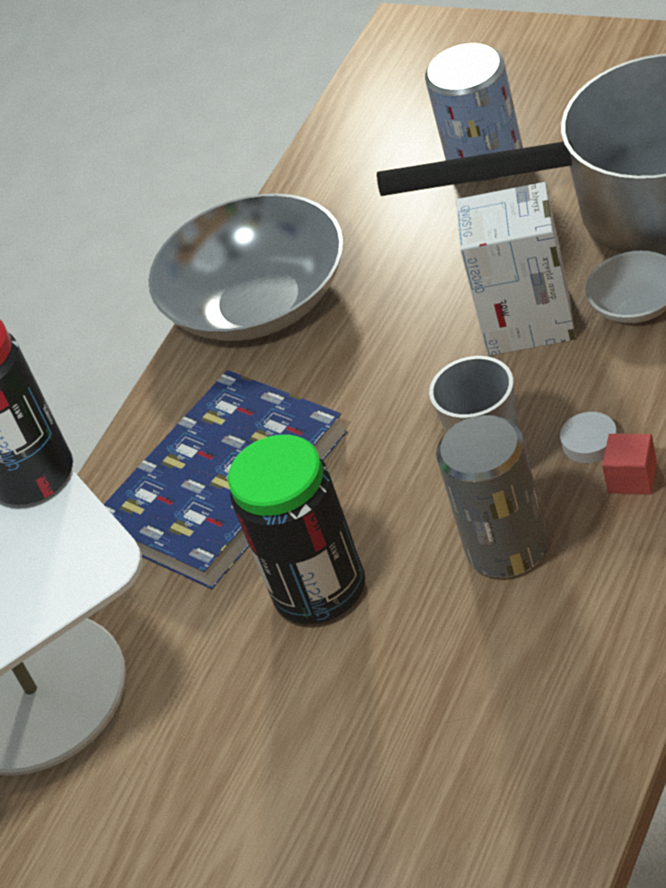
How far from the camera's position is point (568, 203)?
1.844 m

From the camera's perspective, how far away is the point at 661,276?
5.698ft

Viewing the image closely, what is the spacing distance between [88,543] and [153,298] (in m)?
0.403

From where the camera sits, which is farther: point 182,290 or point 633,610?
point 182,290

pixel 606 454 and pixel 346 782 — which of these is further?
pixel 606 454

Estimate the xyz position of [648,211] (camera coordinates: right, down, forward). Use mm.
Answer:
(270, -200, 1725)

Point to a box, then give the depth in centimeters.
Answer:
(515, 269), 166.2 centimeters

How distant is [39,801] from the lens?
4.996 ft

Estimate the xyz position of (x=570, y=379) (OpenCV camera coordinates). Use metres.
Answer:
(0.199, -0.054, 1.692)

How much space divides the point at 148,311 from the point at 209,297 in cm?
120.1

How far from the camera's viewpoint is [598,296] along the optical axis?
1.737 meters

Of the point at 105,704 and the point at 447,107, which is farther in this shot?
the point at 447,107

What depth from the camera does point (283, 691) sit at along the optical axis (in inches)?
60.58

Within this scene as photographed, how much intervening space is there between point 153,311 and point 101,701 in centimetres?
154.3

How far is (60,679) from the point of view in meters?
1.590

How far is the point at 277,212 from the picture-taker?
1.878 m

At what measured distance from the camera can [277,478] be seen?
148.8 cm

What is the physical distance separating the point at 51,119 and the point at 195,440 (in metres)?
1.872

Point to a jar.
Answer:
[296,529]
